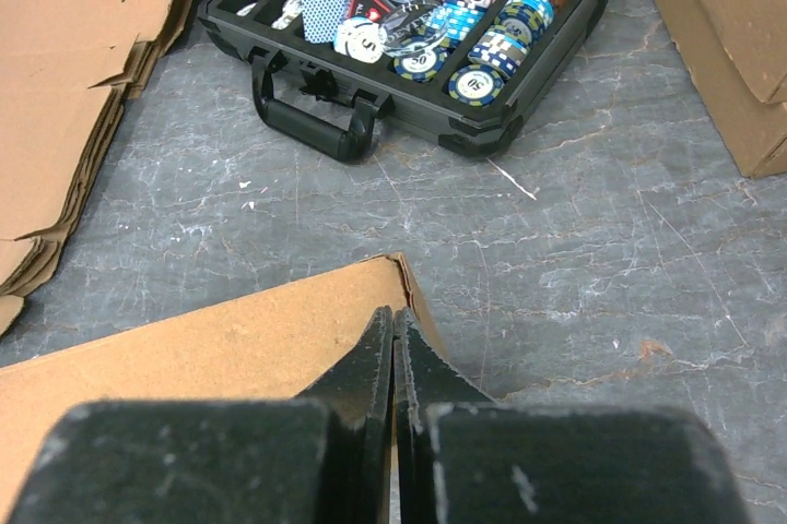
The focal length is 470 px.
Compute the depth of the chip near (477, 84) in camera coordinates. 14.0in
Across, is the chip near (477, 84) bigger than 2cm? Yep
